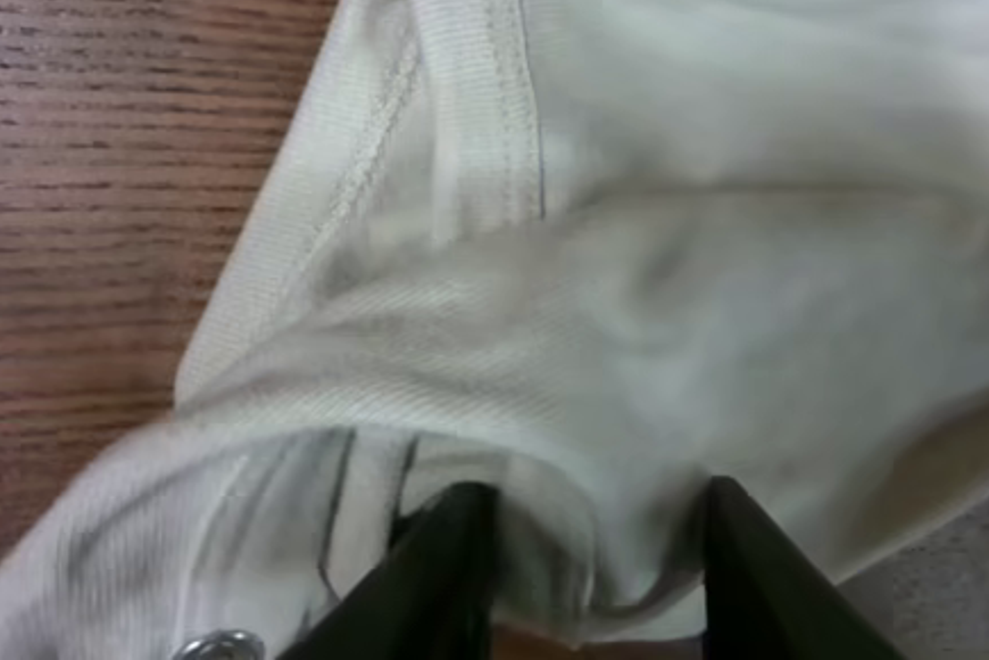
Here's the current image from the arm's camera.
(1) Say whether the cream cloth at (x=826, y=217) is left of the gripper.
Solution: No.
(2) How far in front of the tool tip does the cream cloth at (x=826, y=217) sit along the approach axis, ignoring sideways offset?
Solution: 4.3 centimetres.
